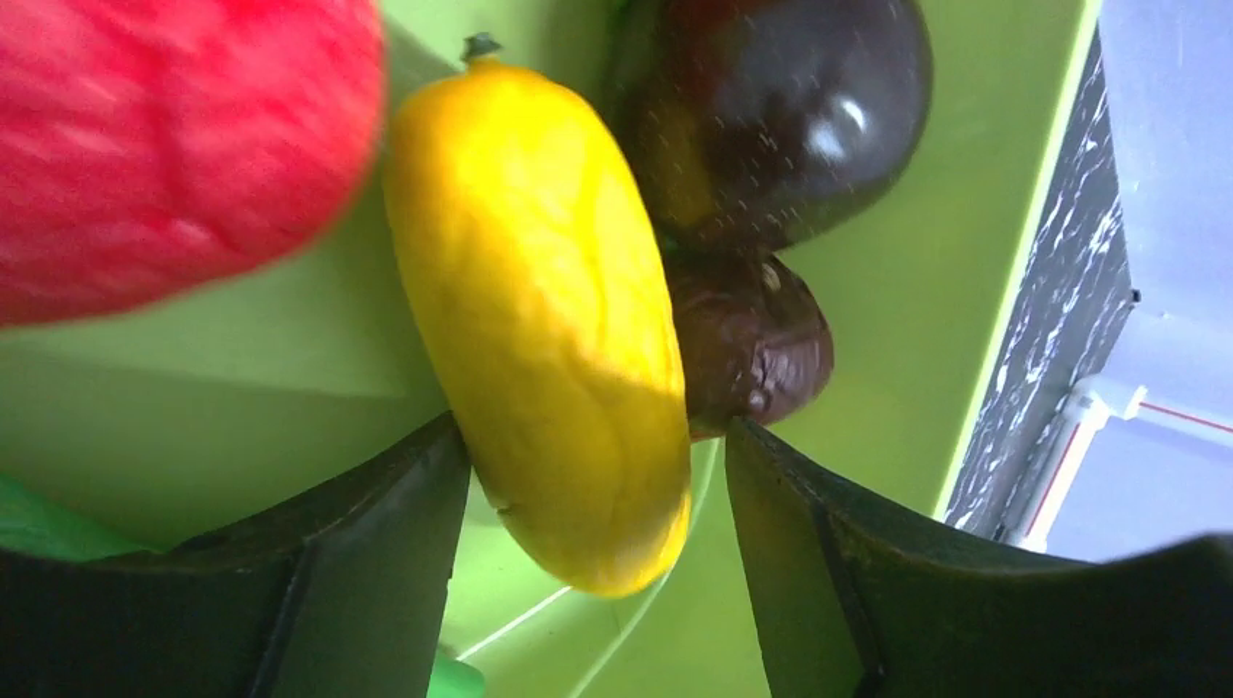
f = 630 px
Exceeds 0.03 m in width: the yellow fruit?
Options: No | Yes
Yes

Roughly how long would you say the yellow fruit is?
Options: 0.052 m | 0.101 m | 0.027 m
0.101 m

